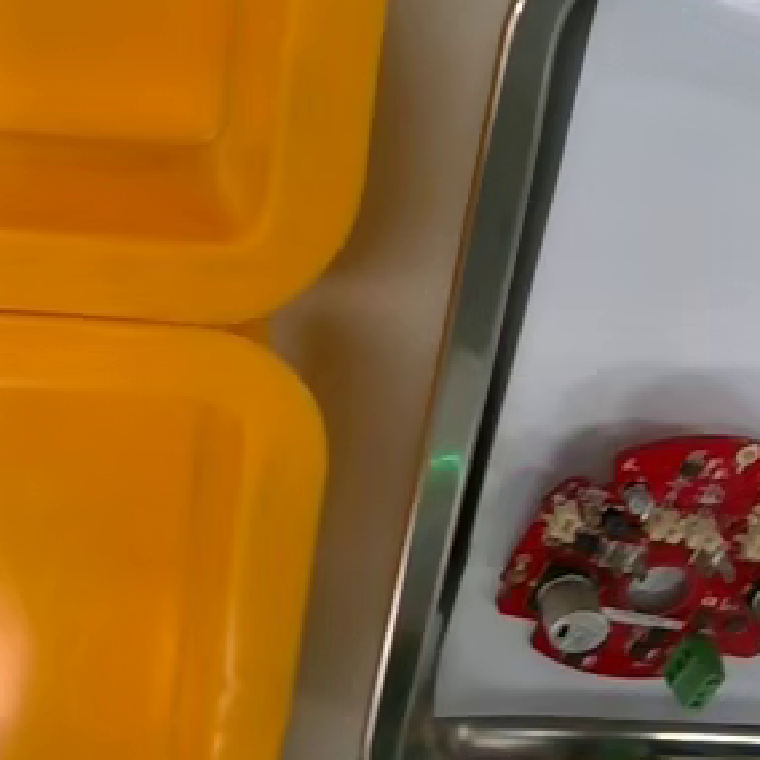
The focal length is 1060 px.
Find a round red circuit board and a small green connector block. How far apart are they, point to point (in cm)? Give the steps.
Round red circuit board: pixel (670, 544), depth ~ 28.5 cm
Small green connector block: pixel (697, 670), depth ~ 29.7 cm
Gap in the image plane ~ 4.0 cm
Depth gap = 29.7 - 28.5 = 1.2 cm
Distance = sqrt(gap in the image plane**2 + depth gap**2) = sqrt(4.0**2 + 1.2**2) = 4.2 cm
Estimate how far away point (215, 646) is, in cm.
22.5
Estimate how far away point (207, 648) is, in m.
0.239
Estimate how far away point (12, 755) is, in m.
0.304
